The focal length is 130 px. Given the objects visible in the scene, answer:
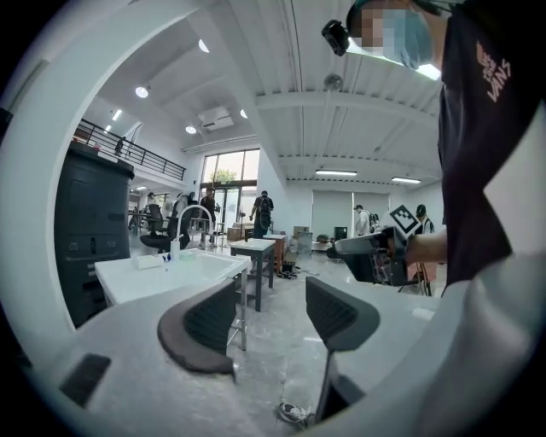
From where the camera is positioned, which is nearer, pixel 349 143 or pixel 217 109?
pixel 349 143

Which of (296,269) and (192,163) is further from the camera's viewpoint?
(192,163)

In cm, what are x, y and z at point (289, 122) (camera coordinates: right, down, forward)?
(30.0, -173.7, 208.5)

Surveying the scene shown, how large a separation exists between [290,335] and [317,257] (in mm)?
3406

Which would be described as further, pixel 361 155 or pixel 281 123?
pixel 361 155

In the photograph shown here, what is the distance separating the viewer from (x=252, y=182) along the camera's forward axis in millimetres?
5876

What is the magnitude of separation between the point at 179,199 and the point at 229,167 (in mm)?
5056

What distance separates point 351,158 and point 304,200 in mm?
2560

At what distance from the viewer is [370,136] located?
205.0 centimetres

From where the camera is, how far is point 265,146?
256.1 centimetres

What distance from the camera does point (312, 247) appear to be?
4.890 meters

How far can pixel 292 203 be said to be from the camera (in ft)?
17.594

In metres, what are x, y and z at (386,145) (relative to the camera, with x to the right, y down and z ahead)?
(2.557, -1.598, 2.157)

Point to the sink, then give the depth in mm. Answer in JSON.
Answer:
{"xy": [163, 271], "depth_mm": 484}

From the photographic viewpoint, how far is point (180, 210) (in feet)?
5.459

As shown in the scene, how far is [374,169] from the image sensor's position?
129.42 inches

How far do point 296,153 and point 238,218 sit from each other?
12.691ft

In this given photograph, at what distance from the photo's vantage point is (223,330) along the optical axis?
0.067m
